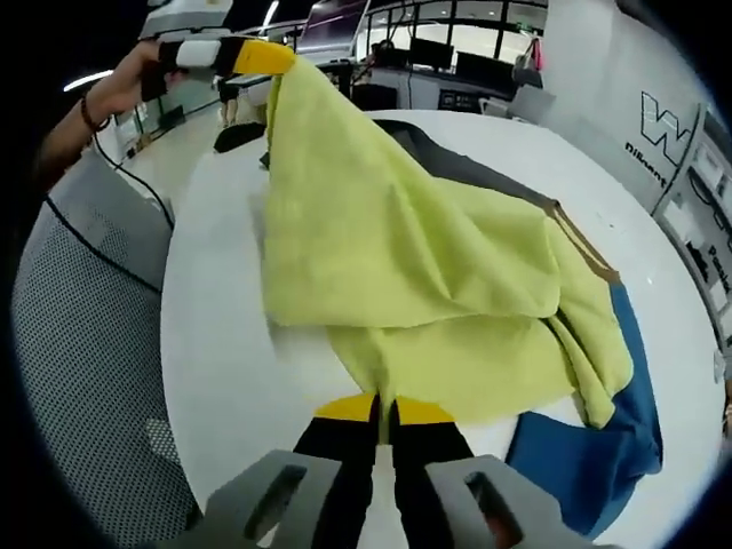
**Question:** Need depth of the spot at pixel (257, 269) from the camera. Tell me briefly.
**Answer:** The camera sees the spot at pixel (257, 269) at a depth of 15.8 centimetres.

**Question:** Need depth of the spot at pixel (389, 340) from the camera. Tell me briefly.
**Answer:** The camera sees the spot at pixel (389, 340) at a depth of 12.4 centimetres.

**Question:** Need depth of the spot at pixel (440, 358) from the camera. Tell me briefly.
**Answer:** The camera sees the spot at pixel (440, 358) at a depth of 12.2 centimetres.

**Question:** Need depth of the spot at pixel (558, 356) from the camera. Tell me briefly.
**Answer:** The camera sees the spot at pixel (558, 356) at a depth of 12.7 centimetres.

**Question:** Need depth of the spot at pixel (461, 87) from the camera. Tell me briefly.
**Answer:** The camera sees the spot at pixel (461, 87) at a depth of 143.7 centimetres.

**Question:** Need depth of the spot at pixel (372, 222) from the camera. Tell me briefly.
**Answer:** The camera sees the spot at pixel (372, 222) at a depth of 12.9 centimetres.

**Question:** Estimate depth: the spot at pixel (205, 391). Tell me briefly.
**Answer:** The camera sees the spot at pixel (205, 391) at a depth of 10.6 centimetres.

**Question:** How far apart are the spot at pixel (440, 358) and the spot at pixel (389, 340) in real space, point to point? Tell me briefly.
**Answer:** Going straight from the spot at pixel (440, 358) to the spot at pixel (389, 340) covers 3.0 centimetres.

